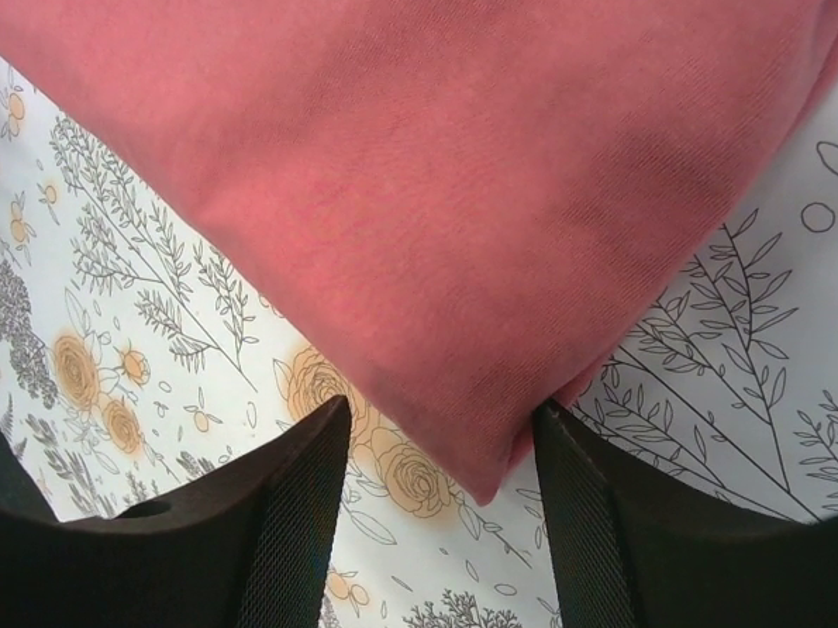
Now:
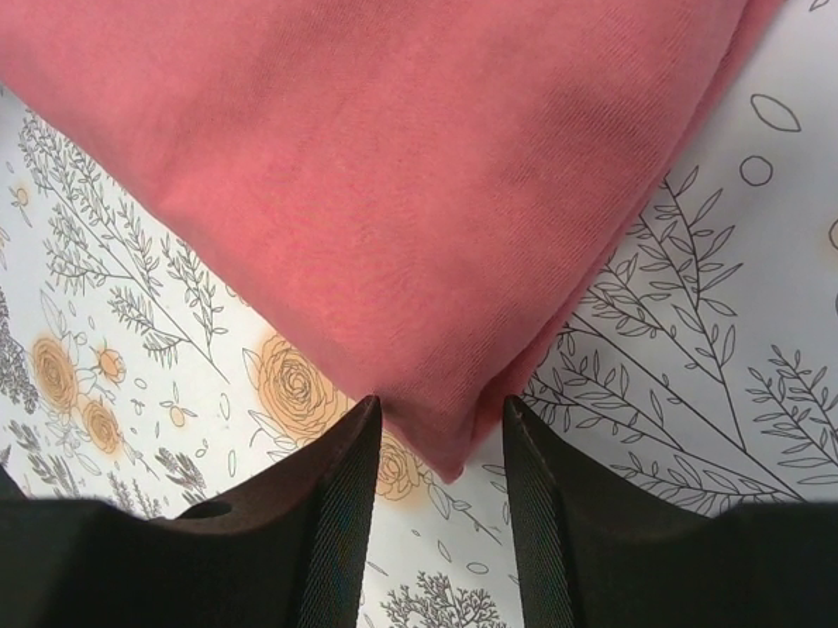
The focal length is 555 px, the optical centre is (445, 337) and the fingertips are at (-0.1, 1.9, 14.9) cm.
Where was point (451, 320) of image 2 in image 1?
[502, 351]
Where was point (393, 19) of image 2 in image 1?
[455, 46]
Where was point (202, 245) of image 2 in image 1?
[240, 257]
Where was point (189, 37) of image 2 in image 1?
[240, 51]
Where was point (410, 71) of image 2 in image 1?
[470, 99]
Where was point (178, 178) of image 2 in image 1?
[219, 189]
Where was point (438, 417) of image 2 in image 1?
[477, 441]
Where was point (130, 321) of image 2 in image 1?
[157, 325]
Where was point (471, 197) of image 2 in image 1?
[529, 231]
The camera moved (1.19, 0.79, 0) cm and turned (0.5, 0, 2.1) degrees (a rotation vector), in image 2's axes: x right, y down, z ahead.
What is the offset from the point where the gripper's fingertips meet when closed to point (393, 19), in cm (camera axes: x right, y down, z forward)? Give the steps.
Same point in image 1: (455, 46)
Lens distortion: small
With the camera's turn undone = (455, 46) rotated by (-0.5, 0, -2.1) degrees = (444, 52)
Shift in x = 444 - 393 = 51 px
Pixels from centre = 444 - 445 = -1 px
Depth = (focal length · move right - pixels from centre · move ahead) / shift = (555 · 1.19 - (-1) · 0) / 51 = (660.45 - 0) / 51 = 660.45 / 51 = 13.0 cm
Right of the camera = (x - centre x) · depth / focal length = (393 - 445) · 13.0 / 555 = -1.2 cm
Down from the camera = (y - centre y) · depth / focal length = (19 - 337) · 13.0 / 555 = -7.4 cm
From the fingertips = (right, down, depth) - fingertips = (-1.2, -7.4, 13.0) - (-0.1, 1.9, 14.9) = (-1.1, -9.3, -1.9) cm
Would the fingertips close on that exact spot? no
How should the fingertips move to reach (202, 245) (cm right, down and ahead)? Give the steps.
Same point in image 1: (240, 257)
Lens distortion: small
With the camera's turn undone = (240, 257) rotated by (-0.5, 0, -2.1) degrees = (238, 269)
Shift in x = 238 - 202 = 36 px
Pixels from centre = 238 - 445 = -207 px
Depth = (focal length · move right - pixels from centre · move ahead) / shift = (555 · 1.19 - (-207) · 0) / 36 = (660.45 - 0) / 36 = 660.45 / 36 = 18.3 cm
Right of the camera = (x - centre x) · depth / focal length = (202 - 445) · 18.3 / 555 = -8.0 cm
Down from the camera = (y - centre y) · depth / focal length = (245 - 337) · 18.3 / 555 = -3.0 cm
From the fingertips = (right, down, depth) - fingertips = (-8.0, -3.0, 18.3) - (-0.1, 1.9, 14.9) = (-7.9, -4.9, 3.4) cm
Would the fingertips close on that exact spot? no
